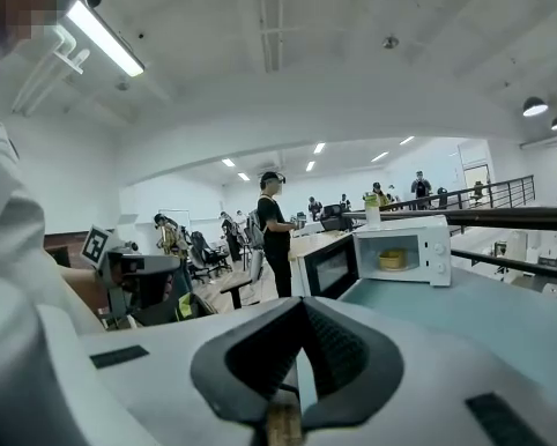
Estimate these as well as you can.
**Estimate depth: pixel (x=322, y=180). Use a full sentence.**
Pixel (x=322, y=180) has a depth from the camera of 17.0 feet.

**How far back from the lens is pixel (x=353, y=288)? Use a full sentence.**
Measured from the camera, pixel (x=353, y=288) is 2.5 feet away.

**Give me the depth of pixel (x=180, y=205). Use a full sentence.**
The scene depth at pixel (x=180, y=205) is 13.5 feet.

**I need to know: is pixel (x=177, y=156) over 6 feet from the camera?**
yes

**Could you estimate how far pixel (x=254, y=145) is from the camera? Use a full sentence.**
From the lens, pixel (x=254, y=145) is about 7.5 feet away.

**I need to know if pixel (x=349, y=135) is closer than 4 feet to the camera.**
no

**Now find how far pixel (x=322, y=180) is from pixel (x=353, y=288). Use a full sentence.**
A string stretched from pixel (x=353, y=288) to pixel (x=322, y=180) would measure 15.9 feet.

**What's the distance from my viewpoint to pixel (x=290, y=53)? Use a full sentence.**
From where the picture was taken, pixel (x=290, y=53) is about 6.3 feet away.

